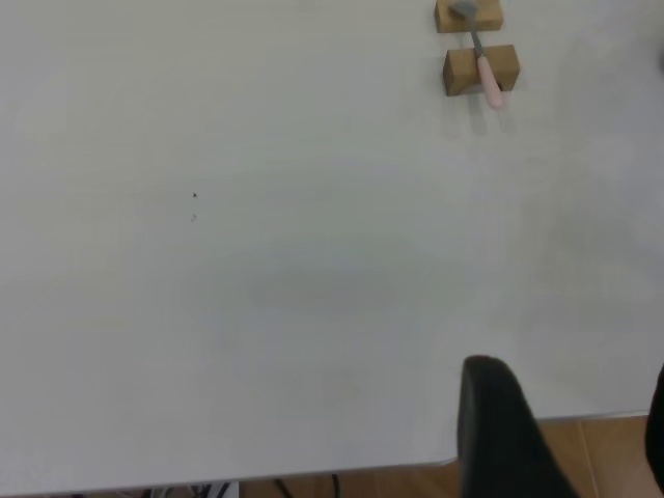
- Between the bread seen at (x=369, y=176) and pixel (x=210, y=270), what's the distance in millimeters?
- No bread visible
